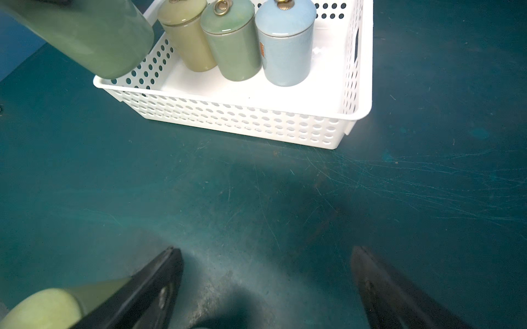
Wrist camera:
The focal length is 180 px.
<question>In the camera on the hand, the blue canister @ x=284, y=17 is how much up or down from the gripper center line?</question>
<answer>0.132 m up</answer>
<question>What's the depth to the white basket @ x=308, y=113?</question>
<answer>0.193 m</answer>
<question>What advance is still needed to bring the fingertips level with the blue canister?</question>
<answer>0.223 m</answer>
<question>Give the horizontal offset in the image from the fingertips to the white basket.</question>
<answer>0.046 m to the right</answer>
<question>Which way should the end effector shift to line up with the blue canister, left or right?</question>
<answer>right</answer>
<question>How should the TCP move vertically in its camera image, up or down, to point straight at the white basket?</question>
<answer>up</answer>
